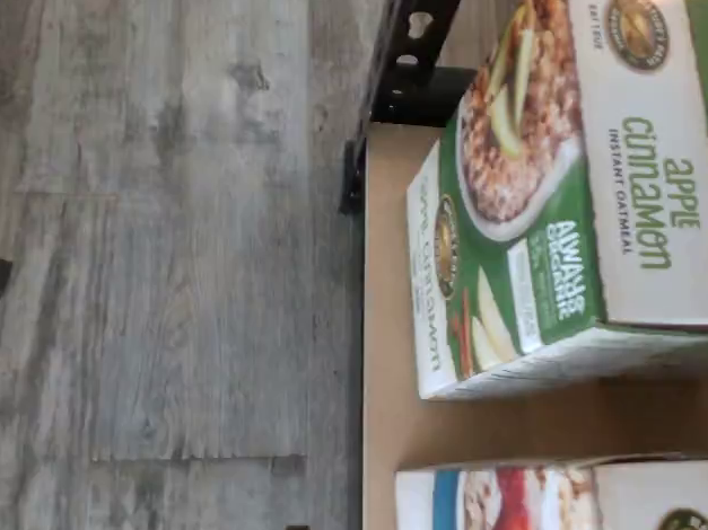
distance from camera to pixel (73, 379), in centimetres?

43.7

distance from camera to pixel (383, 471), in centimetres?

36.6

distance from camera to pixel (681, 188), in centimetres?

20.6

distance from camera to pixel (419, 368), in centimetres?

36.8

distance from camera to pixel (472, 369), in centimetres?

28.5

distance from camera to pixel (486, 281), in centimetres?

26.5

